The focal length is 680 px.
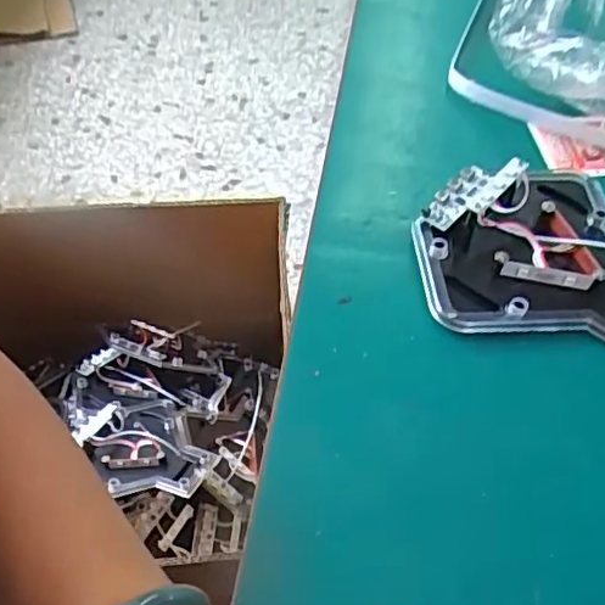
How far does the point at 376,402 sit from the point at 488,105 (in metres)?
0.264

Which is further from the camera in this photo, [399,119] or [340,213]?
[399,119]

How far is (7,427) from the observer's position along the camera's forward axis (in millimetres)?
268

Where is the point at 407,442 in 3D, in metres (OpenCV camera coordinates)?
(0.052, 0.072, 0.334)

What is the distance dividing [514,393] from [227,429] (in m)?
0.447

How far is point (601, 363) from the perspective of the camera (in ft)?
1.211

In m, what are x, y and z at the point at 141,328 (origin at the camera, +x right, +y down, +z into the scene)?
(-0.187, 0.034, 0.783)

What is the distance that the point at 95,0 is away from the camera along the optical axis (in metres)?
2.012

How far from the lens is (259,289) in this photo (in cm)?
85.0

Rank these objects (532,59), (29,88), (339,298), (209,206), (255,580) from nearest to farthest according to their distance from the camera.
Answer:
(255,580), (339,298), (532,59), (209,206), (29,88)

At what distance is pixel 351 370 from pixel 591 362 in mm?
128

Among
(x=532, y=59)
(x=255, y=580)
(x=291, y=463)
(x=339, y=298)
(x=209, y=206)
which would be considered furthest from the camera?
(x=209, y=206)

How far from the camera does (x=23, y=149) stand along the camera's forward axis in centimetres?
164.5

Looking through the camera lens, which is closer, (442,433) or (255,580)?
(255,580)

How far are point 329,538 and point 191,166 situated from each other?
4.655ft

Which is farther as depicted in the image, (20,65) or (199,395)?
(20,65)

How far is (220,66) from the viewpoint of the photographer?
1917 millimetres

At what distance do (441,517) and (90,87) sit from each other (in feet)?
5.678

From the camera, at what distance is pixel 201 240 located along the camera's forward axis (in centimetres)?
78.3

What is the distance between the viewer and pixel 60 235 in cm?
76.0

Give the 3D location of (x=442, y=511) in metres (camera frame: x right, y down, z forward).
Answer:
(0.066, 0.099, 0.309)

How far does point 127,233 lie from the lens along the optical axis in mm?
761

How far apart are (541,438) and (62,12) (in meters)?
2.086
